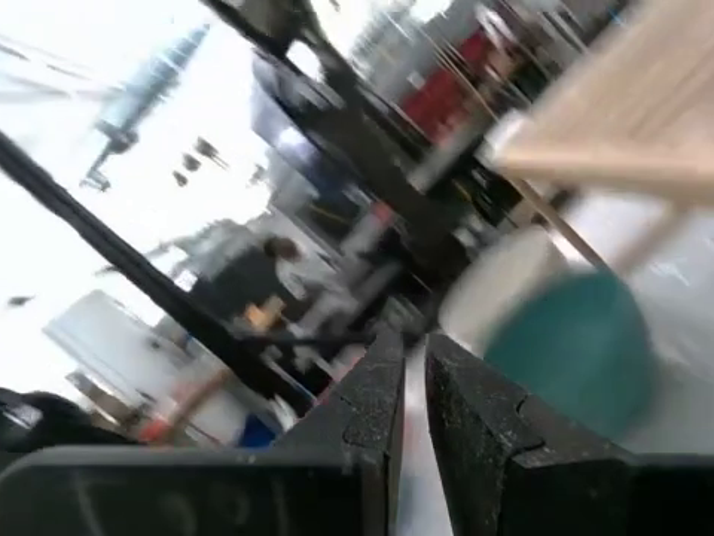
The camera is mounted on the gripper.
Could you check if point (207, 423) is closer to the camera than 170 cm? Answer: no
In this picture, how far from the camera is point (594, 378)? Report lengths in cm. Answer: approx. 30.8 cm
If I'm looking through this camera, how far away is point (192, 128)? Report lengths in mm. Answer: approx. 4136 mm
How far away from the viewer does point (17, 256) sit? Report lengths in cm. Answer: approx. 399.6 cm
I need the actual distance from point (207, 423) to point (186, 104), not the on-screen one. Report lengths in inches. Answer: approx. 109.5 in
